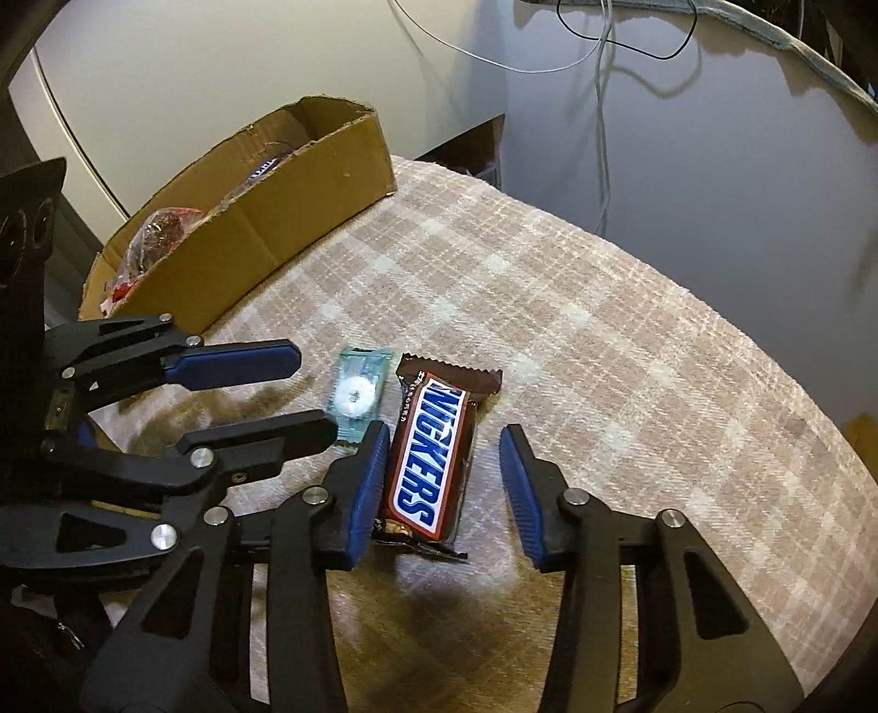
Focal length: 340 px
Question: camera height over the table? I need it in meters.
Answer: 0.130

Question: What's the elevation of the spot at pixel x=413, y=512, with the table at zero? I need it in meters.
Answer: 0.018

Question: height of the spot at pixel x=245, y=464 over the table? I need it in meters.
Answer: 0.050

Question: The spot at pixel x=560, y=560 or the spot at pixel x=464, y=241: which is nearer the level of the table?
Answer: spot at pixel x=464, y=241

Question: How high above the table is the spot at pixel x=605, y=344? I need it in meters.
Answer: 0.000

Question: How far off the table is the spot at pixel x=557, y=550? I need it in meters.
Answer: 0.049

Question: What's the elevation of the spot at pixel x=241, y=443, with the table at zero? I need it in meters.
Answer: 0.049

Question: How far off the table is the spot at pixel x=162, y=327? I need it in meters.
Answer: 0.056

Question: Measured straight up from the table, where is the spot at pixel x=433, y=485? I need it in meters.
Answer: 0.016

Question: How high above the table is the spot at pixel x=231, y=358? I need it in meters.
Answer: 0.041

